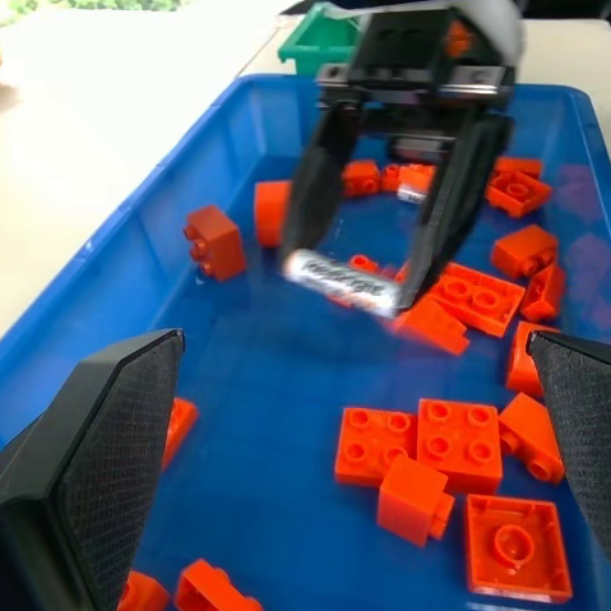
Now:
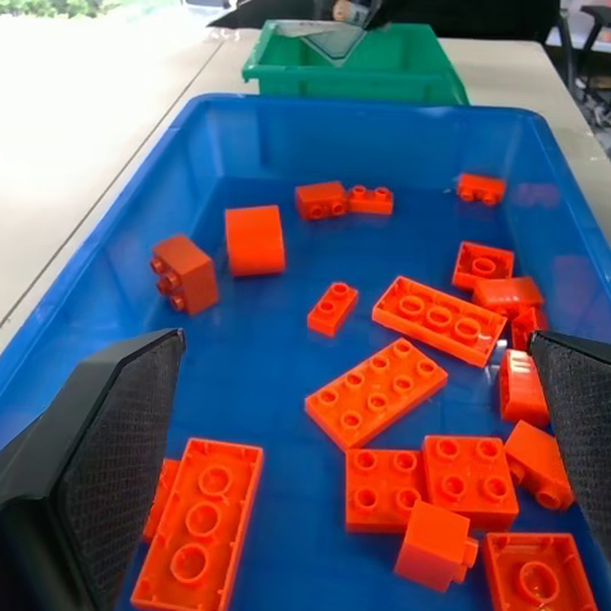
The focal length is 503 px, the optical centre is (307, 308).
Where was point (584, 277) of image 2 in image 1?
[602, 253]
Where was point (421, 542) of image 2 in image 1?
[395, 492]
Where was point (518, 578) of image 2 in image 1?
[493, 539]
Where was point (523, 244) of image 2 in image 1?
[554, 221]
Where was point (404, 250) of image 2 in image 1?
hidden
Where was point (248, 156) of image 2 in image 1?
[287, 134]
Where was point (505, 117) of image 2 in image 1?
[546, 95]
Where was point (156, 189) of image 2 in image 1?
[192, 162]
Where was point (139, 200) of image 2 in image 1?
[175, 172]
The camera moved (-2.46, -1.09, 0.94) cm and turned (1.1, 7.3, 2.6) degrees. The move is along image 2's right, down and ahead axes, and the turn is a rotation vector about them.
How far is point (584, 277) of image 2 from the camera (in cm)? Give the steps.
In image 1: (602, 253)
Lens distortion: small
With the camera's turn undone = (602, 253) rotated by (-1.1, -7.3, -2.6) degrees = (519, 255)
Shift in x = 519 - 584 = -65 px
Pixels from centre = 519 - 307 = 212 px
Depth = (focal length · move right - pixels from centre · move ahead) / shift = (503 · (-2.46) - 212 · 0.94) / (-65) = (-1237.38 - 199.28) / (-65) = -1436.66 / (-65) = 22.1 cm
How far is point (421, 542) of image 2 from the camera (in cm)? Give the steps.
In image 1: (395, 492)
Lens distortion: small
With the camera's turn undone = (395, 492) rotated by (-1.1, -7.3, -2.6) degrees = (339, 497)
Shift in x = 339 - 421 = -82 px
Pixels from centre = 339 - 307 = 32 px
Depth = (focal length · move right - pixels from centre · move ahead) / shift = (503 · (-2.46) - 32 · 0.94) / (-82) = (-1237.38 - 30.08) / (-82) = -1267.46 / (-82) = 15.5 cm
